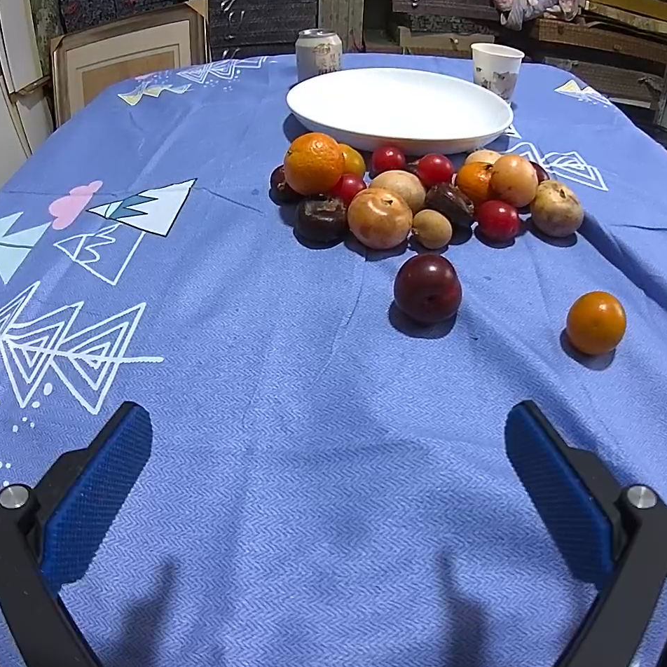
Would a camera move just long enough to touch the paper cup be too short to touch the small orange fruit at (316, 161)?
no

Measuring horizontal pixel position from the image's left edge, is the paper cup nearer to that edge than the small orange fruit at (316, 161)?
no

If a vertical line is drawn on the image halfway between the paper cup and the small orange fruit at (316, 161), is the small orange fruit at (316, 161) to its right or left?
left

